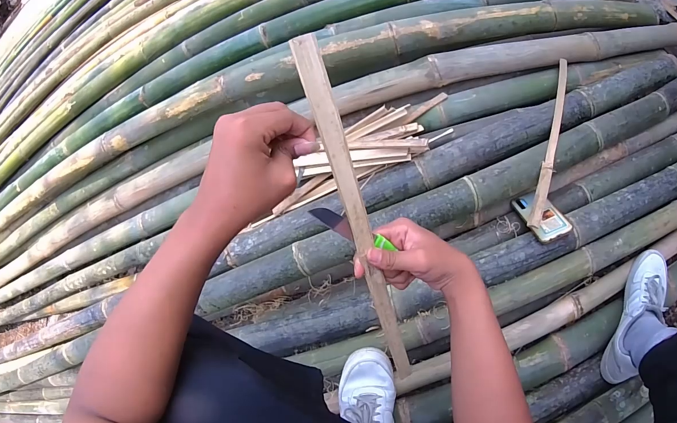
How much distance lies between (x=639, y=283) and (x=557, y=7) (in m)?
0.71

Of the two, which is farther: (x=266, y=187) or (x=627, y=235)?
(x=627, y=235)

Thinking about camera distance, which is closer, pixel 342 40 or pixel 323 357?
pixel 323 357

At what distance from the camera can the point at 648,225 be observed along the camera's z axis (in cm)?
52.1

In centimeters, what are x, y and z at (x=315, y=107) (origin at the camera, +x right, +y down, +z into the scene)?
(-1.9, -9.0, 29.3)

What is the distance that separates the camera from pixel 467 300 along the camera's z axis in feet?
1.23

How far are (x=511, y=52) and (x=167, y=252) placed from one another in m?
0.86

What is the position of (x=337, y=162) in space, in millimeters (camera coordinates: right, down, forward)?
(-1, -46, 323)

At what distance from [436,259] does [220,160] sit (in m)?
0.24

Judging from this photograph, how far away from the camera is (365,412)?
529 millimetres

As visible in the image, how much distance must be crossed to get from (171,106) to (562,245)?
99.4cm

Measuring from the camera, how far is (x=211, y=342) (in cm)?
34.8

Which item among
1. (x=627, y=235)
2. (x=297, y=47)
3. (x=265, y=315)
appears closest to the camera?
(x=297, y=47)

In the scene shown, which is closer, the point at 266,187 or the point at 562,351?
the point at 266,187

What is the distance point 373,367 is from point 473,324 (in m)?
0.28

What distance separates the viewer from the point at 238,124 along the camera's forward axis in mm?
259

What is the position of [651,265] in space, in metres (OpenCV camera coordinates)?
(0.642, 0.098, 0.491)

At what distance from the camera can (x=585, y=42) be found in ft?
2.23

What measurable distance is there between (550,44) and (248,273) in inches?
36.03

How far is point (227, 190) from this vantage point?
10.56 inches

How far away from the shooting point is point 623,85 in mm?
616

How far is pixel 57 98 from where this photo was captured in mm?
1172

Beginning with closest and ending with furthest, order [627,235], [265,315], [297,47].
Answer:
[297,47] → [627,235] → [265,315]
